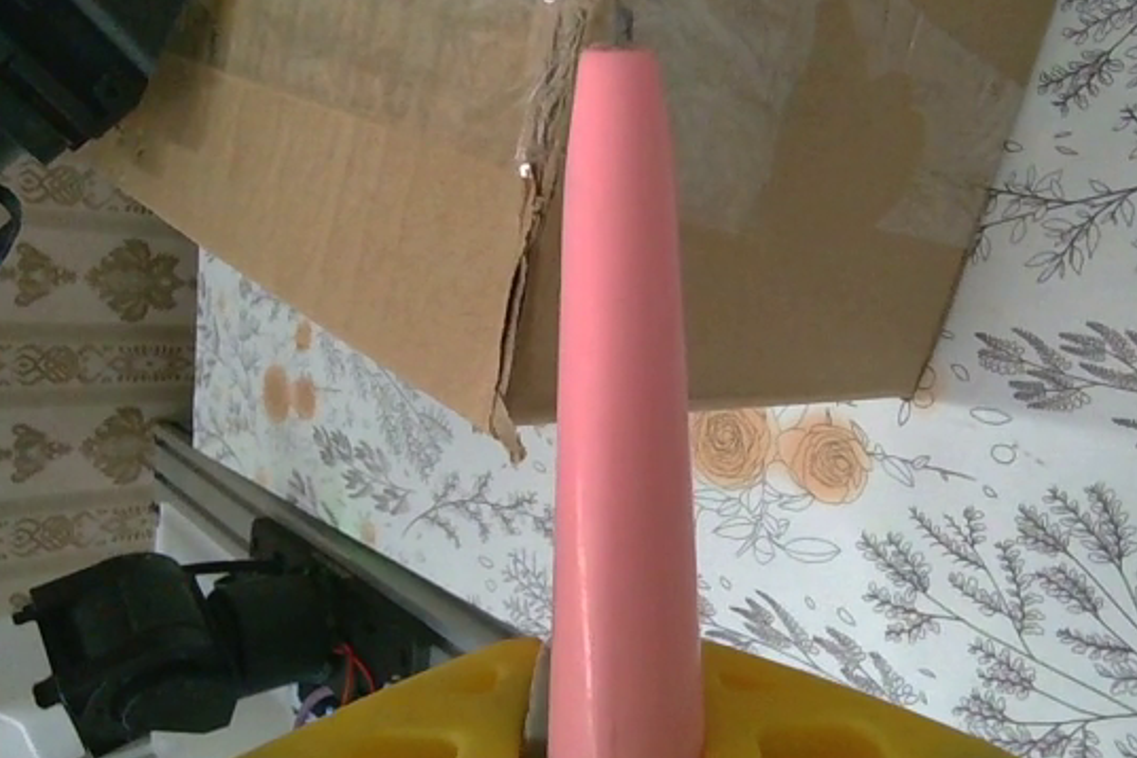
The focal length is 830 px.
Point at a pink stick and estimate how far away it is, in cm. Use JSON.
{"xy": [625, 725], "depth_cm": 6.4}
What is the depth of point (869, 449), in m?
0.263
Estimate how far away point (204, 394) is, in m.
0.637
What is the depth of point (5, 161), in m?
0.238
